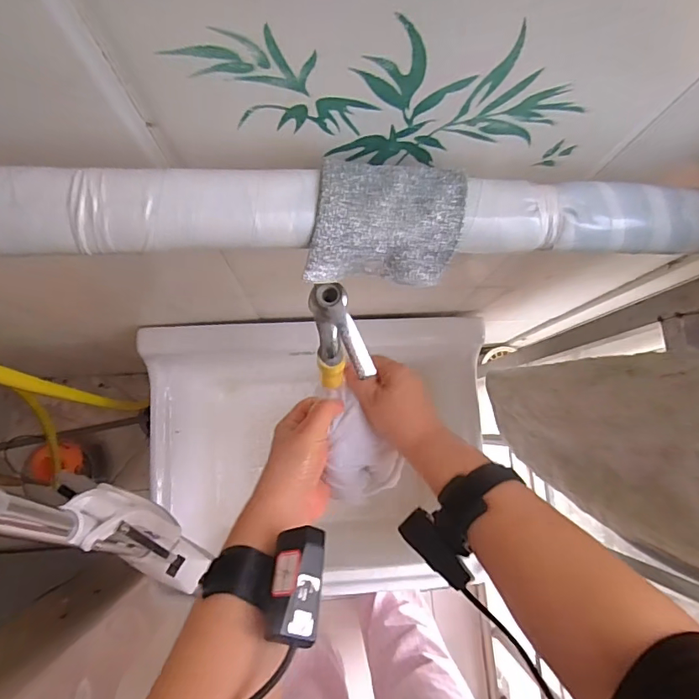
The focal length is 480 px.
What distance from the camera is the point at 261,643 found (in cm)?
31.5

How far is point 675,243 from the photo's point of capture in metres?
0.329

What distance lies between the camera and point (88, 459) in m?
1.146

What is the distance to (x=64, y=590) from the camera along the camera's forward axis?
71.5 centimetres

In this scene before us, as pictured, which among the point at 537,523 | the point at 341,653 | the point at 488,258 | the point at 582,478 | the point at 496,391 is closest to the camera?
the point at 537,523

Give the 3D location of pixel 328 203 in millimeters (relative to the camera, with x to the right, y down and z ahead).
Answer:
(-12, -81, 267)

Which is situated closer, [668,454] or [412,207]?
[412,207]

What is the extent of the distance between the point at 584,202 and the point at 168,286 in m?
0.570

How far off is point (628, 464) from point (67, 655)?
0.702 meters

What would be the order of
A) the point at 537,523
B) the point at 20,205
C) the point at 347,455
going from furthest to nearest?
the point at 347,455 > the point at 537,523 > the point at 20,205

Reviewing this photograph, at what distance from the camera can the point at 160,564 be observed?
595 mm

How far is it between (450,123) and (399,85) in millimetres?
48

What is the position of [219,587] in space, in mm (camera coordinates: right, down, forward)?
(-90, 166, 337)

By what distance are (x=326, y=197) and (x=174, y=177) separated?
0.080m

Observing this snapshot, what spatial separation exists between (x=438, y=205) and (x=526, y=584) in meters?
0.264

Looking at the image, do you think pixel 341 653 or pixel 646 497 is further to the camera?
pixel 341 653

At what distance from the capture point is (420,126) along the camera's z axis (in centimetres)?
28.7

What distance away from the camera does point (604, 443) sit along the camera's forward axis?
21.29 inches

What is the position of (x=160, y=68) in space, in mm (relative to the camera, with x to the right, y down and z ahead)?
(-91, -135, 233)

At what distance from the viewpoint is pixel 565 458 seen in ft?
2.014

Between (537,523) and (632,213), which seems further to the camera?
(537,523)

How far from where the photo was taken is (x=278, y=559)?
33.4cm

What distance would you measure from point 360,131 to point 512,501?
28.0cm
